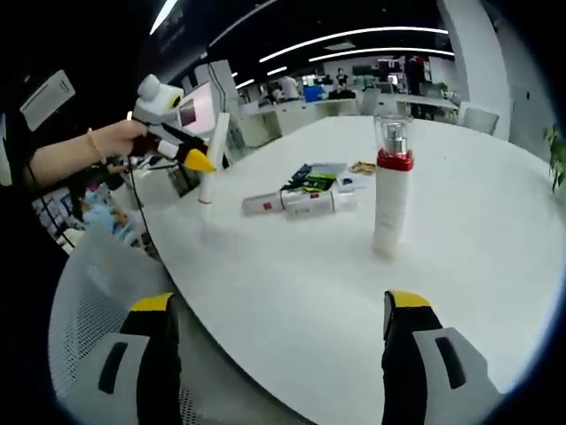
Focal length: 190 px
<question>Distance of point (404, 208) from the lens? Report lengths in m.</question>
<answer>0.168</answer>
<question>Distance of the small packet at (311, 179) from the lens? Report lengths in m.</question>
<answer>0.428</answer>
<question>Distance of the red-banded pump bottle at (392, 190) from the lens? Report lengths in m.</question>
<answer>0.163</answer>
